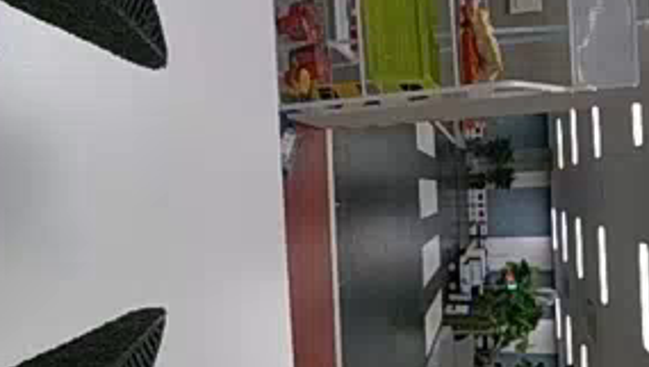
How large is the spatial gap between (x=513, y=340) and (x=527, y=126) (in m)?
3.187

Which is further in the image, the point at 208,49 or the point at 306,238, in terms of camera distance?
the point at 306,238

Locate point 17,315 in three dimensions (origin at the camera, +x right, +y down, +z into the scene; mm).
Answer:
(-138, 60, 231)

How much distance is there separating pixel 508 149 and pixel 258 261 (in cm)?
748.9

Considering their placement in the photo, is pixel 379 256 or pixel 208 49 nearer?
pixel 208 49

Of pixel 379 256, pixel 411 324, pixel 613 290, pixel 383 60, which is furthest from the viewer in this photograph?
pixel 613 290

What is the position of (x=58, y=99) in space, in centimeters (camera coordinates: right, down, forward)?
(-13.3, -4.2, 25.7)

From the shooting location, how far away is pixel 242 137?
43.3 cm

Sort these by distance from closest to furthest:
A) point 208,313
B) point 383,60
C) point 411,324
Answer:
point 208,313 < point 383,60 < point 411,324

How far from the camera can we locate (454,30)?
55.11 inches

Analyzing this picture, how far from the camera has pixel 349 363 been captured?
330.7 cm

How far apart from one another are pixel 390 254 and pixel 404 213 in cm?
85.7

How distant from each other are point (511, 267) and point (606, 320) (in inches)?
59.23

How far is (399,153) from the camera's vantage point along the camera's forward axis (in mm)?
5319

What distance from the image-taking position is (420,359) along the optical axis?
19.067 ft

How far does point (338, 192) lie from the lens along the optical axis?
3.318 meters

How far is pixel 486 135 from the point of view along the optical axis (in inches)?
294.07

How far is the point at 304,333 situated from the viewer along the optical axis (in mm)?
2621

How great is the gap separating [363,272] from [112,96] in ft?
11.683

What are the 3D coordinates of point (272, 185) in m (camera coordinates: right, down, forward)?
(-0.049, 0.002, 0.482)

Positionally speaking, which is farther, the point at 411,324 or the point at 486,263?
the point at 486,263

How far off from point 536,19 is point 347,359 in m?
2.374

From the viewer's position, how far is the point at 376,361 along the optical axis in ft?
13.040
